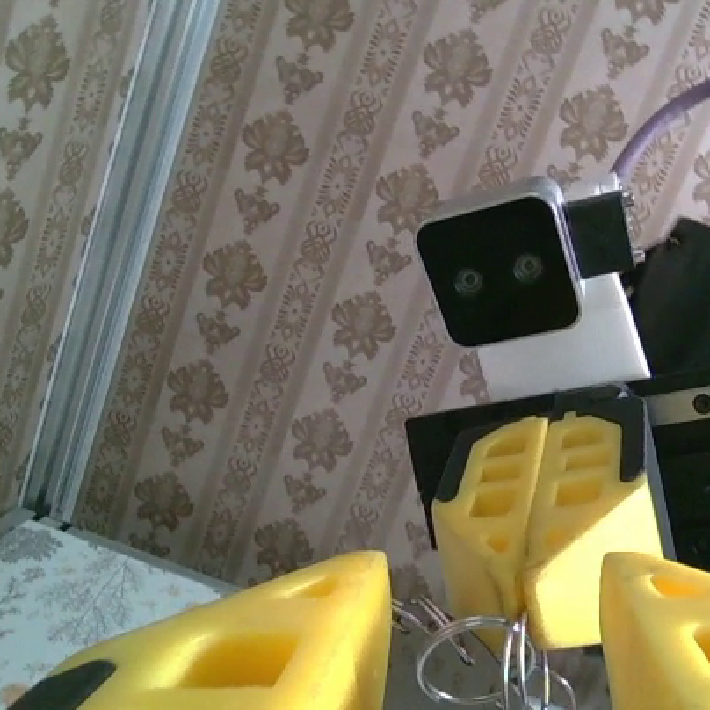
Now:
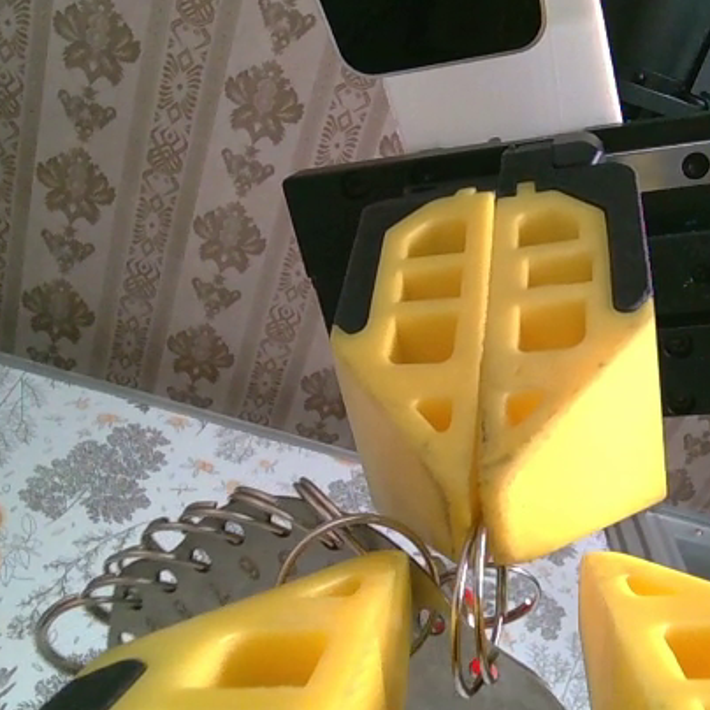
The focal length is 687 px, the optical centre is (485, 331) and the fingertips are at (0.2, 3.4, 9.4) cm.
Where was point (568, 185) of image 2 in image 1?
[598, 411]
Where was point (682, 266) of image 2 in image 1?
[701, 478]
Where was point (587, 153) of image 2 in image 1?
[614, 392]
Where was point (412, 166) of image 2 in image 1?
[494, 407]
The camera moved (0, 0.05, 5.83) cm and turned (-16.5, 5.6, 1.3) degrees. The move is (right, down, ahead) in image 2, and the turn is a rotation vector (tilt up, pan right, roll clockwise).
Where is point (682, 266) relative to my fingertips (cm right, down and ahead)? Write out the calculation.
In image 1: (701, 478)
Lens distortion: small
Without the rotation = (701, 478) rotated by (16.5, -5.6, -1.3) degrees = (627, 273)
Shift in x = 627 - 682 = -55 px
Pixels from centre = 627 - 485 = 142 px
Depth = (focal length * move right - pixels from centre * move ahead) / shift = (687 * 0 - 142 * 5.83) / (-55) = (0 - 827.86) / (-55) = -827.86 / (-55) = 15.1 cm
Right of the camera = (x - centre x) * depth / focal length = (682 - 485) * 15.1 / 687 = 4.3 cm
Down from the camera = (y - centre y) * depth / focal length = (266 - 331) * 15.1 / 687 = -1.4 cm
From the fingertips = (right, down, depth) - fingertips = (4.3, -1.4, 15.1) - (0.2, 3.4, 9.4) = (4.1, -4.8, 5.7) cm
Between the fingers? no
